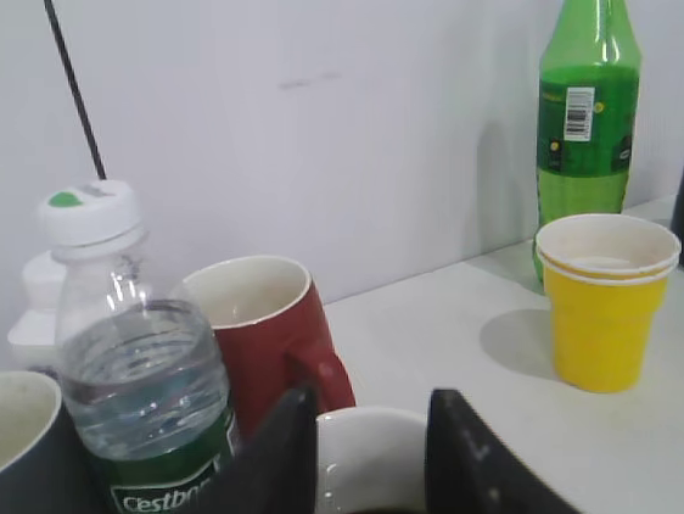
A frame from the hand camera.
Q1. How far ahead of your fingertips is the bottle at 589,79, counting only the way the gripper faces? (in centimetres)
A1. 27.7 cm or so.

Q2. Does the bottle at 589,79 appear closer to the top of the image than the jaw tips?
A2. Yes.

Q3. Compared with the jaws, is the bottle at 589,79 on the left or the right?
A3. Right for the bottle at 589,79.

